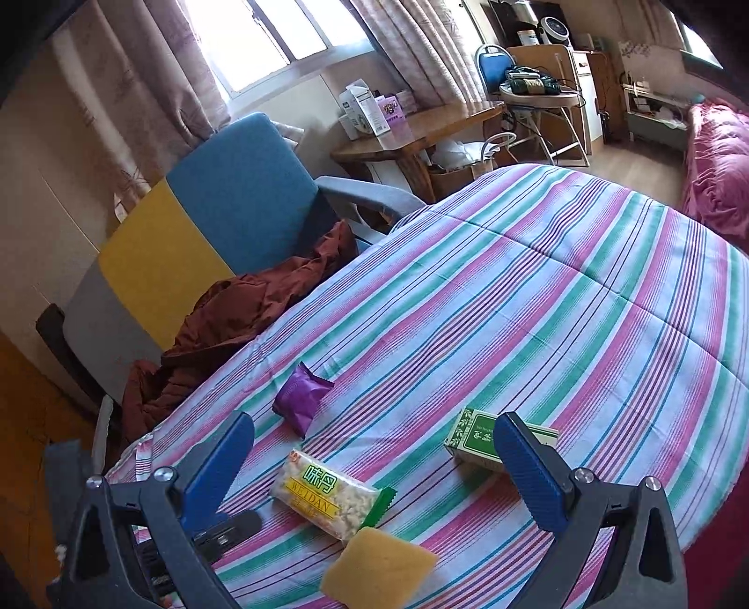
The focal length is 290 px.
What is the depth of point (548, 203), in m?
0.319
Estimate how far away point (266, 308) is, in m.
0.482
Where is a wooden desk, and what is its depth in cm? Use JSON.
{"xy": [422, 127], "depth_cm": 75.8}
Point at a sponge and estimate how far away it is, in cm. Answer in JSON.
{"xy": [379, 569], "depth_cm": 12.4}
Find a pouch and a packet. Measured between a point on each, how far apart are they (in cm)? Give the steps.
Pouch: pixel (302, 398), depth ≈ 26.3 cm
Packet: pixel (328, 499), depth ≈ 19.1 cm
Gap across the image ≈ 7.1 cm
Depth gap = 26.3 - 19.1 = 7.2 cm
Total distance = sqrt(gap across the image^2 + depth gap^2) = sqrt(7.1^2 + 7.2^2) = 10.1 cm
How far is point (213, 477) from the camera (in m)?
0.074
